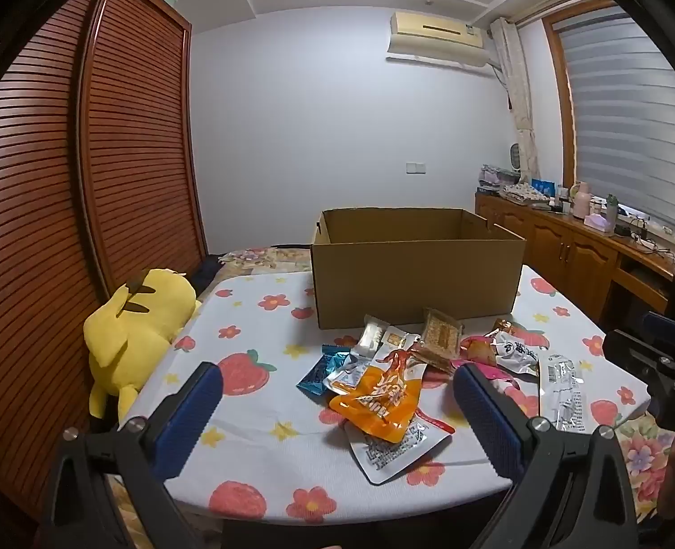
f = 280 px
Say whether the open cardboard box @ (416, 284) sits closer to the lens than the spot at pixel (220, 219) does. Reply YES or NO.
YES
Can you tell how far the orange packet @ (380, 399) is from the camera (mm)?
217 mm
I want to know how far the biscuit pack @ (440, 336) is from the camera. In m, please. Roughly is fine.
0.31 m
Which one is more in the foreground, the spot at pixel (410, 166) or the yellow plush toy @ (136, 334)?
the yellow plush toy @ (136, 334)
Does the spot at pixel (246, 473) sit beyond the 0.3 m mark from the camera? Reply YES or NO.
NO
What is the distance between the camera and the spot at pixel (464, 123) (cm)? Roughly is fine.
196 cm
